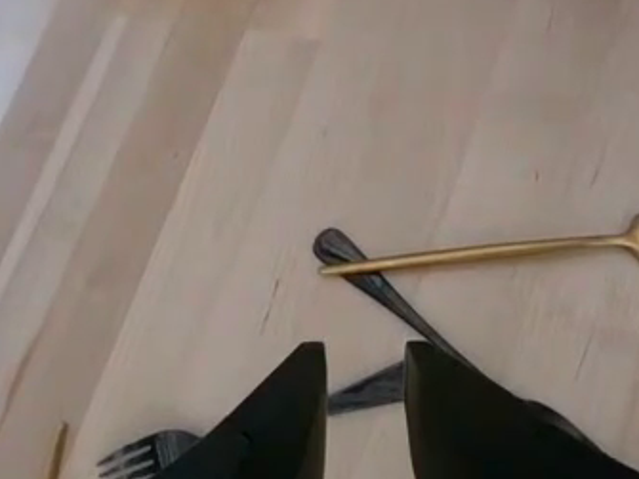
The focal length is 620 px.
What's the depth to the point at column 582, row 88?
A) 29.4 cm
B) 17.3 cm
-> A)
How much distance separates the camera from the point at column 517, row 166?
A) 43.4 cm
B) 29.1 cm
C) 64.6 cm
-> B)
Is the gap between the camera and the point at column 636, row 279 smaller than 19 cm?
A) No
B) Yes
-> A)
